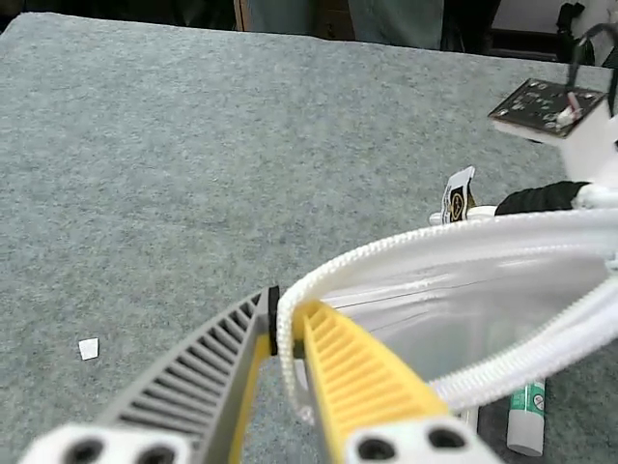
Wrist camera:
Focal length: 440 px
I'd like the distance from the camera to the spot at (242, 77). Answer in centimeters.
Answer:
About 49.5 cm
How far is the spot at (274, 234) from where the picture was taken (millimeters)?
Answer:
About 375 mm
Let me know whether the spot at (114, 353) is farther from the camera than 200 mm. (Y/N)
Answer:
Y
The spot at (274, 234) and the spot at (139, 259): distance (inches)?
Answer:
About 4.5 in
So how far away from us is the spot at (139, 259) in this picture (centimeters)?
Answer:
About 36.3 cm
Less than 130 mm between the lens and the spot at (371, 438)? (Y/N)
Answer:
Y
